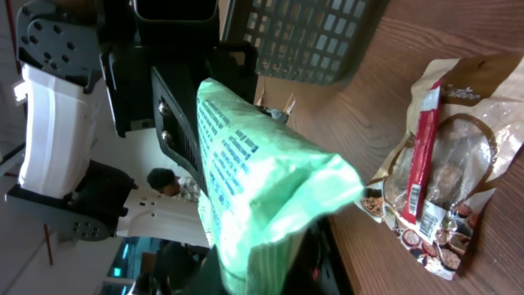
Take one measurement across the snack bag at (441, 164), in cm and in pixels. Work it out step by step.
Real size ≈ 22.0 cm
Opposite edges: (401, 242), (498, 55)
Size in the image = sqrt((498 - 401)^2 + (242 - 55)^2) = 211 px
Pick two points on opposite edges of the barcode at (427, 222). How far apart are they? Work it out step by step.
Real size ≈ 2.2 cm
Opposite edges: (423, 234), (431, 215)
Size in the image = sqrt((431 - 423)^2 + (234 - 215)^2) = 21 px
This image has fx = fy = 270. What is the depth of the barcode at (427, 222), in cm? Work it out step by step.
Distance from the camera = focal length * real size / size in the image = 270 * 2.2 / 21 = 28.3 cm
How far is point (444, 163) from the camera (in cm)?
27.1
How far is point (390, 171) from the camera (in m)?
0.358
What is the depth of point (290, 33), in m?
0.483
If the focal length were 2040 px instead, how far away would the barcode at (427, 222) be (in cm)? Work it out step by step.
Distance from the camera = focal length * real size / size in the image = 2040 * 2.2 / 21 = 213.7 cm
